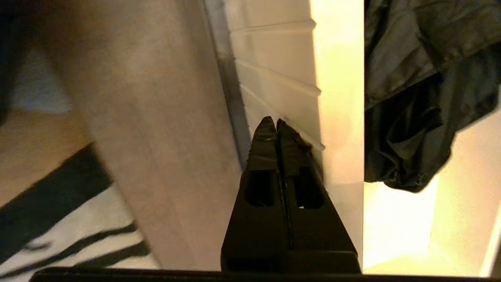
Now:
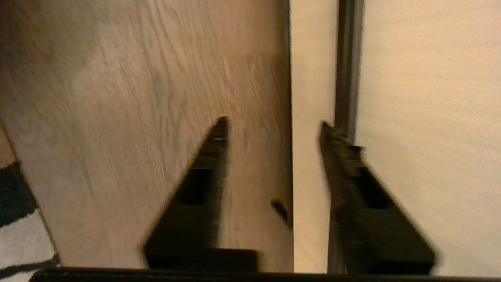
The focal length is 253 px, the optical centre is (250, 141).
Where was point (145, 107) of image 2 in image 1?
[194, 80]
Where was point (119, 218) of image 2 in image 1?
[182, 186]
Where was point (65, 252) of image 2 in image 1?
[140, 218]
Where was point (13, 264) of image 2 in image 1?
[100, 231]
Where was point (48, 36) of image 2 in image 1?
[101, 21]
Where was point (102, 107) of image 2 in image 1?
[156, 84]
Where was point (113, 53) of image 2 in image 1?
[160, 30]
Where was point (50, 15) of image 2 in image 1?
out of view
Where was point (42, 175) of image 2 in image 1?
[113, 152]
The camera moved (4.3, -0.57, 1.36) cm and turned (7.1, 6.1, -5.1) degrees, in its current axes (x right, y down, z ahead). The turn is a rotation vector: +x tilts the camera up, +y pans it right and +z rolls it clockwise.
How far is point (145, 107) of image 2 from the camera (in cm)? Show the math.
In image 1: (194, 80)
Lens distortion: small
Without the rotation = (194, 80) rotated by (-7.1, -6.1, 5.1) degrees = (171, 105)
Disparity in x = 171 − 145 = 26 px
Pixels from centre = 171 − 250 = -79 px
Depth = (focal length × move right − pixels from centre × move ahead) / disparity = (253 × 4.3 − (-79) × 1.36) / 26 = (1087.9 − (-107.44)) / 26 = 1195.34 / 26 = 46.0 cm
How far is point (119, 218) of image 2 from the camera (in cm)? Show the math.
In image 1: (182, 186)
Lens distortion: small
Without the rotation = (182, 186) rotated by (-7.1, -6.1, 5.1) degrees = (144, 214)
Disparity in x = 144 − 119 = 25 px
Pixels from centre = 144 − 250 = -106 px
Depth = (focal length × move right − pixels from centre × move ahead) / disparity = (253 × 4.3 − (-106) × 1.36) / 25 = (1087.9 − (-144.16)) / 25 = 1232.06 / 25 = 49.3 cm
